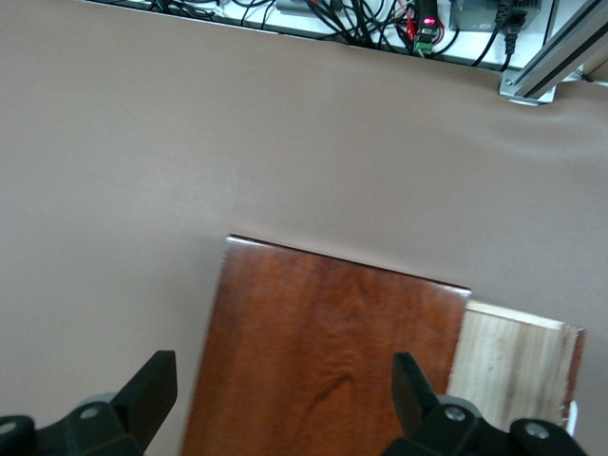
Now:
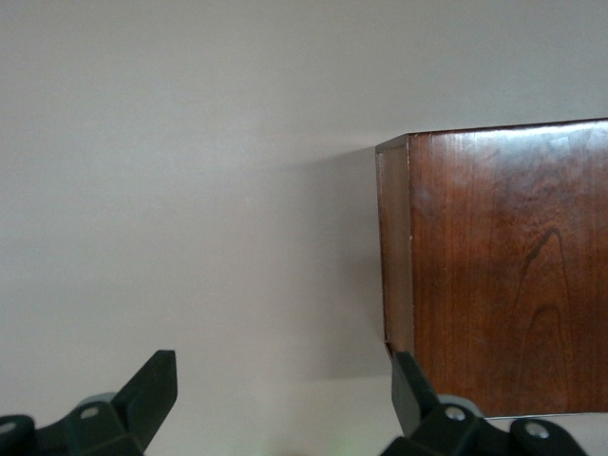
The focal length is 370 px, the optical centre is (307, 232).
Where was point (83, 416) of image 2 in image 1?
on the gripper
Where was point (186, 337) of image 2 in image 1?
[41, 368]
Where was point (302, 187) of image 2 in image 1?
[193, 258]
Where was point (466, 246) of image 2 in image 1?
[257, 363]
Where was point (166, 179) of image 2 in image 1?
[81, 213]
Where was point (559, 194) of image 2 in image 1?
[361, 340]
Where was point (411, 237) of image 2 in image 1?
[208, 336]
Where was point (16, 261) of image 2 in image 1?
out of view
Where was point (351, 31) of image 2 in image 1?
[278, 134]
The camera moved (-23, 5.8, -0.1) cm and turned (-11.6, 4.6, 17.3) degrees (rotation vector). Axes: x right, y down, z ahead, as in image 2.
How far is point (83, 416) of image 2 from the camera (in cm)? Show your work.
Same point in image 1: it moves with the camera, so can't triangulate
Depth by eye ≈ 10.6 cm
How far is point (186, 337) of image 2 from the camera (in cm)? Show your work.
Same point in image 1: (41, 368)
Lens distortion: small
With the camera's turn undone = (41, 368) rotated by (11.6, -4.6, -17.3) degrees = (57, 368)
Shift in x = 57 - 186 = -129 px
Pixels from centre = 57 - 307 = -250 px
Depth = (focal length * move right - pixels from centre * move ahead) / shift = (370 * (-23) - (-250) * (-0.1)) / (-129) = (-8510 - 25) / (-129) = -8535 / (-129) = 66.2 cm
